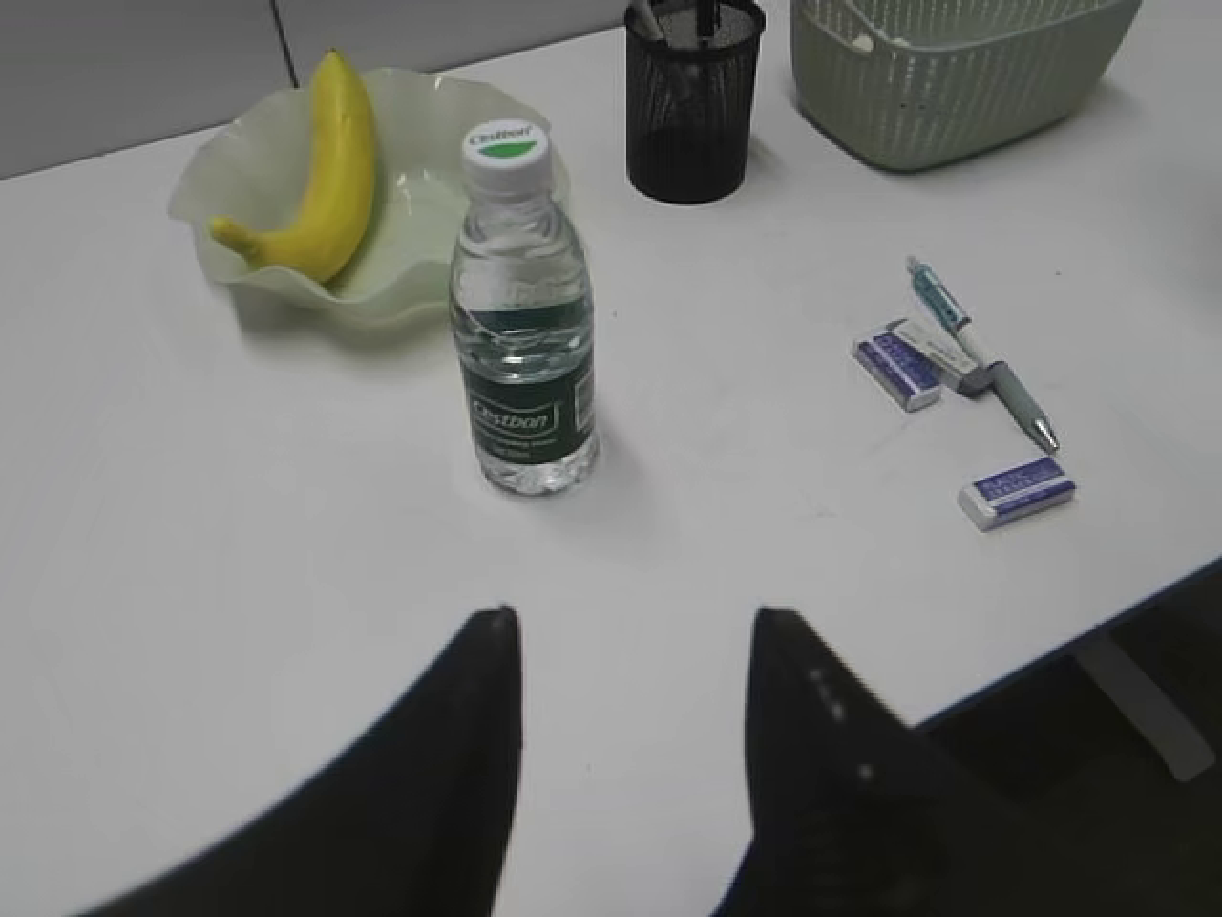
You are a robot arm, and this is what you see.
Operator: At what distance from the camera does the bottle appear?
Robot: about 35.8 cm
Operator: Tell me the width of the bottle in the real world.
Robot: about 5.6 cm
